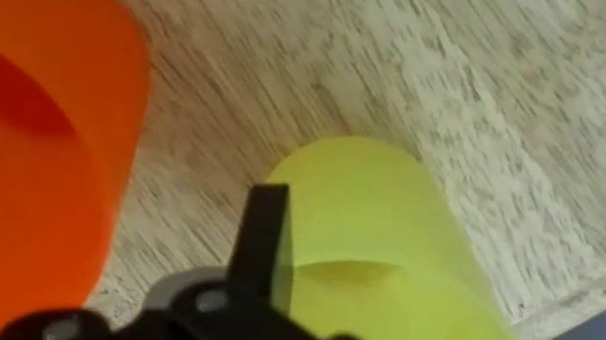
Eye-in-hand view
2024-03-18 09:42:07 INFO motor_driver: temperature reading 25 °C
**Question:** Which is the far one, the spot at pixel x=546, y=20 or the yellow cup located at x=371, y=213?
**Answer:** spot at pixel x=546, y=20

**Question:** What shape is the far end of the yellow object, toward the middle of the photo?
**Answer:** It is rounded, like a smooth curve.

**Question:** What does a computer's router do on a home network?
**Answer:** It passes data between the devices in the home and the internet.

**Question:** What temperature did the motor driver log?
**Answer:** The motor driver logged a temperature of 25 °C.

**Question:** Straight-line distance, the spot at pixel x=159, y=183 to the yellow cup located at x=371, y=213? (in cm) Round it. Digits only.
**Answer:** 9

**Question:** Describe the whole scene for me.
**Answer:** The camera looks down at a light, wood-grained surface with brightly colored, cup-like objects on it. Dark parts of a gripper reach in from the bottom edge, and the picture is a little blurry.

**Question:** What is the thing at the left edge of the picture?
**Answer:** It is a bright orange object that looks like a plastic cup.

